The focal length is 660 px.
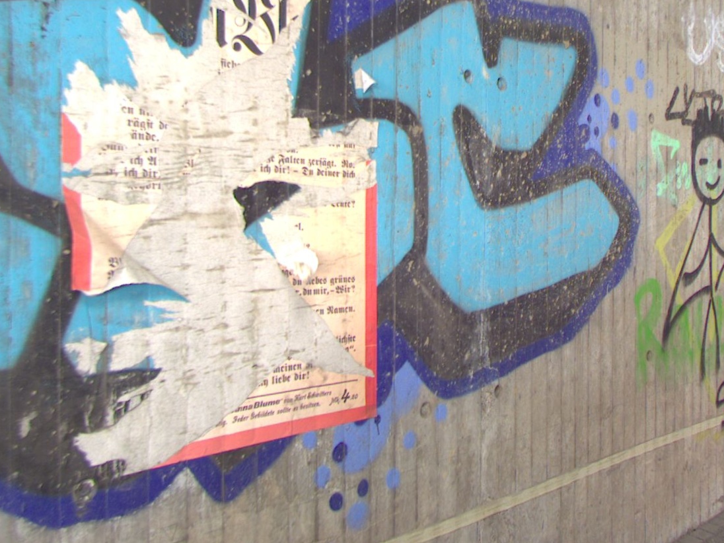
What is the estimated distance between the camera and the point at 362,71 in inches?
65.6

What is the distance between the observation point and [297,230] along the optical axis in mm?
1498

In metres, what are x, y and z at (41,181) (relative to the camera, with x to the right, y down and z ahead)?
(-0.60, -0.17, 1.28)

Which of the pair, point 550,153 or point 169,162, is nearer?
point 169,162

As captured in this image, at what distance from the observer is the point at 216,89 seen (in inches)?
55.1

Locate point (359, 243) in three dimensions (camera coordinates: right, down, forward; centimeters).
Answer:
(0, -8, 184)

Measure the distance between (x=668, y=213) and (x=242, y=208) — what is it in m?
2.17

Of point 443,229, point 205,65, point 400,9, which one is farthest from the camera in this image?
point 443,229

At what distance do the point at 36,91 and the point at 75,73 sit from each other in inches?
3.3

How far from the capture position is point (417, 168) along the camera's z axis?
5.79 feet

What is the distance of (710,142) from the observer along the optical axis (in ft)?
10.1

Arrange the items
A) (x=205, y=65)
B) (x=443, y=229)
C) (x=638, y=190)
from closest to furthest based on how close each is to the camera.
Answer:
(x=205, y=65), (x=443, y=229), (x=638, y=190)

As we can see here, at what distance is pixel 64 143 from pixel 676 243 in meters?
2.57

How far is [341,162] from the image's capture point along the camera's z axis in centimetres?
158

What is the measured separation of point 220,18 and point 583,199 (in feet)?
5.12

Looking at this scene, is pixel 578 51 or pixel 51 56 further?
pixel 578 51

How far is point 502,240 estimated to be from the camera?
219 centimetres

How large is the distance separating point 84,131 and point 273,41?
1.44 ft

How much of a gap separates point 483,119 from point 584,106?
0.66 meters

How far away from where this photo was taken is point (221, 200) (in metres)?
1.42

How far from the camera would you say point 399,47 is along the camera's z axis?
167 centimetres

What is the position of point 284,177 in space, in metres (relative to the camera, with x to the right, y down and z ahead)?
(-0.19, -0.23, 1.69)

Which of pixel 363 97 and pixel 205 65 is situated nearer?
pixel 205 65
